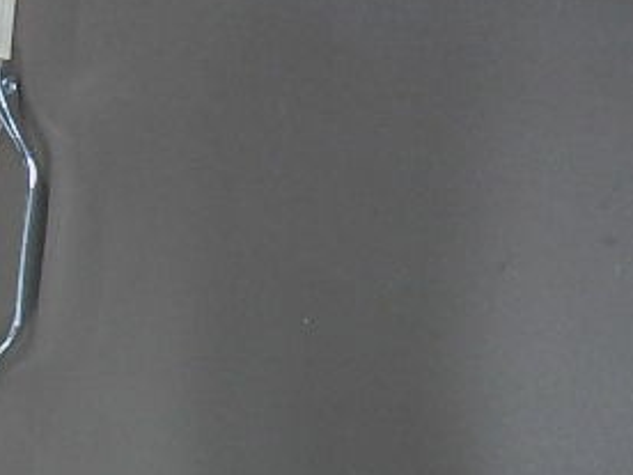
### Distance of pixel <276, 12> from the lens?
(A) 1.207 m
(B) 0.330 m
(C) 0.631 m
B

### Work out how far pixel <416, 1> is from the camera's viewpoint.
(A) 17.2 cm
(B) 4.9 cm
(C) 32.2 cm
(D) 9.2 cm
C

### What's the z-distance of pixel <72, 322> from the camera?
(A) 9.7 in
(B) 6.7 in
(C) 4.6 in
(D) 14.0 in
D

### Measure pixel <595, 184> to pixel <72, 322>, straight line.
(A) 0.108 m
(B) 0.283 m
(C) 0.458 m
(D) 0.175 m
D

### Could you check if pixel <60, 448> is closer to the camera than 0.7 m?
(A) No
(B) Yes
B

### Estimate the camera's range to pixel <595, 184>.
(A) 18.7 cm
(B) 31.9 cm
B

